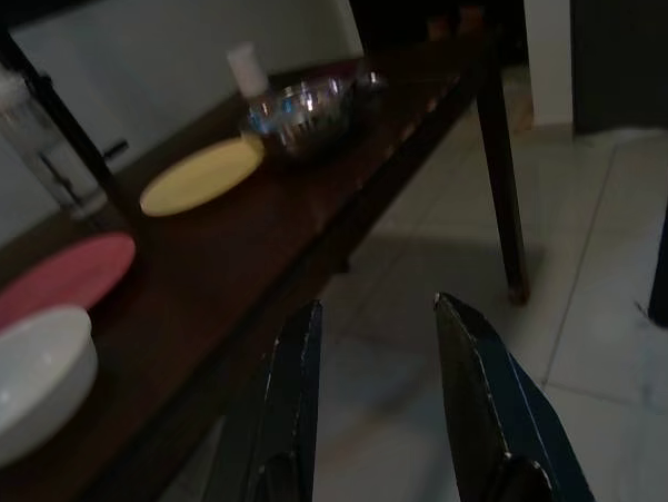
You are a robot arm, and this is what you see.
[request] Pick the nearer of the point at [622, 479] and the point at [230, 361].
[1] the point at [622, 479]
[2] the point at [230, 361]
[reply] 2
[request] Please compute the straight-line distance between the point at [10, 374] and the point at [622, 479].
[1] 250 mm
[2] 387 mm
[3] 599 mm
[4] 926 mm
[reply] 4
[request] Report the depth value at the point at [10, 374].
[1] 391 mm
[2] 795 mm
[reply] 1
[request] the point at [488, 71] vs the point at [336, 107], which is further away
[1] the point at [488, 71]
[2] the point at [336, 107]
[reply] 1
